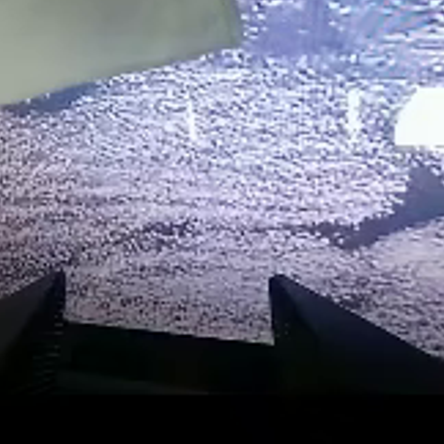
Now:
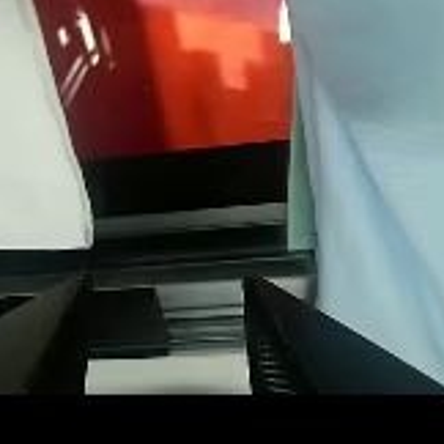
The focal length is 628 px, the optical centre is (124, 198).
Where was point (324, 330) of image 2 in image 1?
on the gripper
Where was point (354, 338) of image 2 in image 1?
on the gripper
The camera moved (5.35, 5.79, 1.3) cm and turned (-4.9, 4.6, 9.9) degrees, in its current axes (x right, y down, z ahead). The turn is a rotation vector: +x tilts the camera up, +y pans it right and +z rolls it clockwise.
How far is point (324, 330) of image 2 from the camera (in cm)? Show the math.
Match in image 1: it moves with the camera, so can't triangulate
Estimated depth ≈ 12.6 cm
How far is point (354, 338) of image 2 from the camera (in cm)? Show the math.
Match in image 1: it moves with the camera, so can't triangulate
Estimated depth ≈ 12.4 cm
